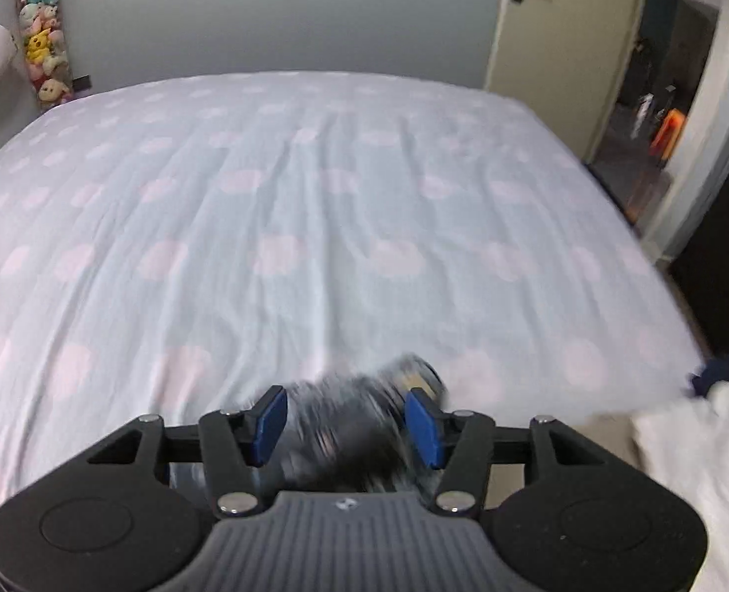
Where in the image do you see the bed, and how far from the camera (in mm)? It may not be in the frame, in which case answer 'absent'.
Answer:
x=304, y=211, 493 millimetres
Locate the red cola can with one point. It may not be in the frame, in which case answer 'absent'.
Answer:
absent
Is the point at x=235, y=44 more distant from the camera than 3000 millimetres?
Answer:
no
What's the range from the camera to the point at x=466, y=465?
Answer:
The point at x=466, y=465 sits about 68 millimetres away.
